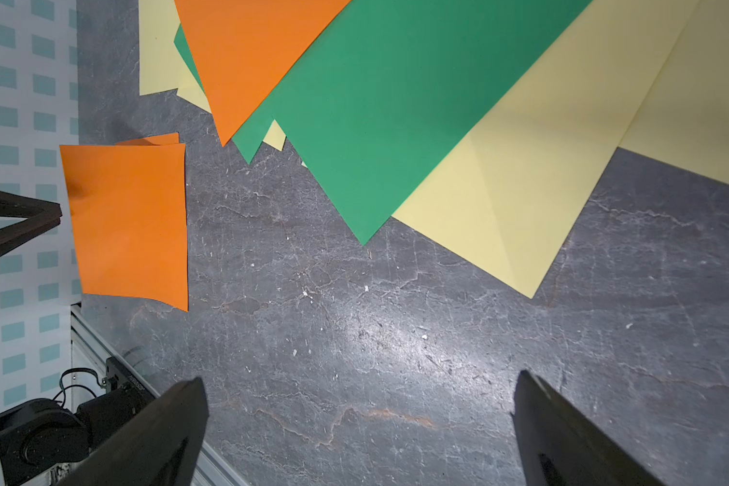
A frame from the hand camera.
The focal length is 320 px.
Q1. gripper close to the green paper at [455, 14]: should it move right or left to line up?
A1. right

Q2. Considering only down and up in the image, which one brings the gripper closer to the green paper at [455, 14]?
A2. up

